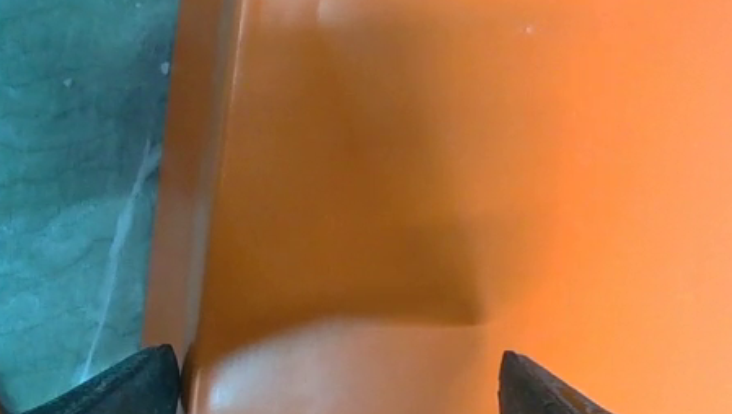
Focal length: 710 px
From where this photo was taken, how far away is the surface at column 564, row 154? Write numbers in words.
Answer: fifteen centimetres
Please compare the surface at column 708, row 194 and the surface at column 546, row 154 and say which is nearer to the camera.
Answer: the surface at column 546, row 154
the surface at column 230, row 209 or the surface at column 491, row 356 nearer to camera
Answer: the surface at column 230, row 209
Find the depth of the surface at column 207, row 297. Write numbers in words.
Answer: thirteen centimetres
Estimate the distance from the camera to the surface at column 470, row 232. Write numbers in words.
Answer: fifteen centimetres
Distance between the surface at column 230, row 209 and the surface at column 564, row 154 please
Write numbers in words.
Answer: seven centimetres
